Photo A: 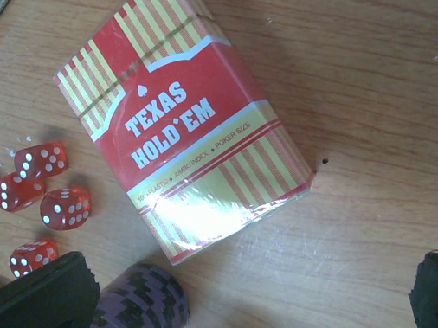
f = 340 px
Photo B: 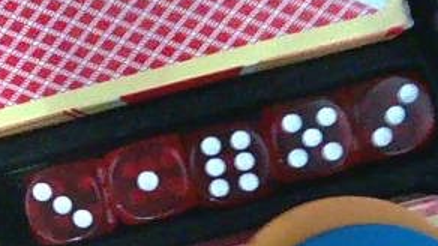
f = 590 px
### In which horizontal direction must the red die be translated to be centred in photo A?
Right.

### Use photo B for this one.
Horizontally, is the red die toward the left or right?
Left.

